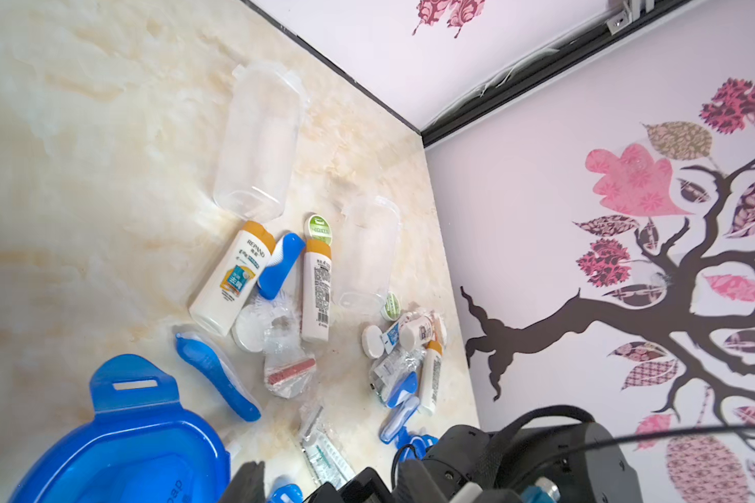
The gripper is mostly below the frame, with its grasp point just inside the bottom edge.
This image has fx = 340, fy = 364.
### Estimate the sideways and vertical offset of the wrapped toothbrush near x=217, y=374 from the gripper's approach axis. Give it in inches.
3.9 in to the left, 4.5 in down

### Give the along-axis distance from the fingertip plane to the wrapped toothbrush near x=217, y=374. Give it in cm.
about 18.0 cm

